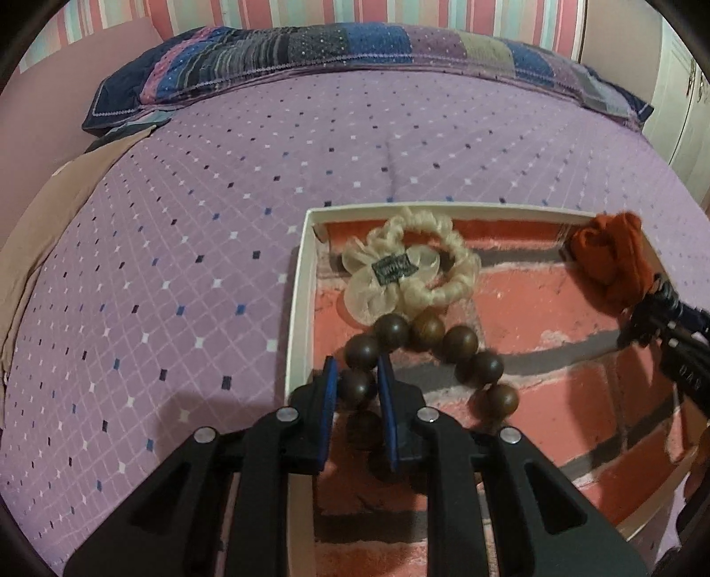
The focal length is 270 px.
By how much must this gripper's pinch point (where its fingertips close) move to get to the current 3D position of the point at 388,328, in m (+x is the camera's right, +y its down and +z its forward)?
(0.017, -0.016, 0.007)

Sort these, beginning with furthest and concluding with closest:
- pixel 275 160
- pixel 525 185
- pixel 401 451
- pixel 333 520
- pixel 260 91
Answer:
pixel 260 91 > pixel 275 160 > pixel 525 185 > pixel 333 520 > pixel 401 451

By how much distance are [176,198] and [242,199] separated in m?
0.098

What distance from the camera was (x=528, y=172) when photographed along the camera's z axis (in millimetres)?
242

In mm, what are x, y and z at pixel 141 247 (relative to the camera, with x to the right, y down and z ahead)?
(-215, -43, 211)

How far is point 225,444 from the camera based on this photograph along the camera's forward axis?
6.4 cm

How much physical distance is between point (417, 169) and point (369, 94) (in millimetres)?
280

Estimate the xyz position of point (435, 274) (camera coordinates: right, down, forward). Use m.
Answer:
(0.044, -0.009, 0.144)

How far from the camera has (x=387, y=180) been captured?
0.237 meters

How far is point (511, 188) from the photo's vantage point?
8.85 inches

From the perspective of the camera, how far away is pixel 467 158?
256 mm

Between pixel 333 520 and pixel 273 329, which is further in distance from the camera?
pixel 273 329

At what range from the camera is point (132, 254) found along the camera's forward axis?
0.679 ft

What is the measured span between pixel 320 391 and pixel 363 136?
30.0cm

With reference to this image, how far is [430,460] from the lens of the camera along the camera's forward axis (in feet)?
0.198

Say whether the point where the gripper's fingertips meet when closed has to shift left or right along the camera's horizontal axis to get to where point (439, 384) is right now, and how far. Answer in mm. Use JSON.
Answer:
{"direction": "right", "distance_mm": 45}

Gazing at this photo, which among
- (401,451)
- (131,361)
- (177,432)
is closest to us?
(401,451)

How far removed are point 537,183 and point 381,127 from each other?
0.659 feet

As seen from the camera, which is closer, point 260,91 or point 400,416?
point 400,416

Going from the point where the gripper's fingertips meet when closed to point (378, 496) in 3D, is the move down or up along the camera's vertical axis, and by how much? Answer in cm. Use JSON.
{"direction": "down", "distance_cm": 6.6}

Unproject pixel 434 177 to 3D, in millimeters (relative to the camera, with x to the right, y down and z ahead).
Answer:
(75, -107, 235)

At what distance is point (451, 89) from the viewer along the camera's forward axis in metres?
0.430

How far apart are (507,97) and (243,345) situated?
2.251 feet

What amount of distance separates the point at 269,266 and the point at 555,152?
410 millimetres

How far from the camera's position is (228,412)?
132 mm

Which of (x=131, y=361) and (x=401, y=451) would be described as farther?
(x=131, y=361)

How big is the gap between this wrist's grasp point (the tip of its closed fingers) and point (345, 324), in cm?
3.2
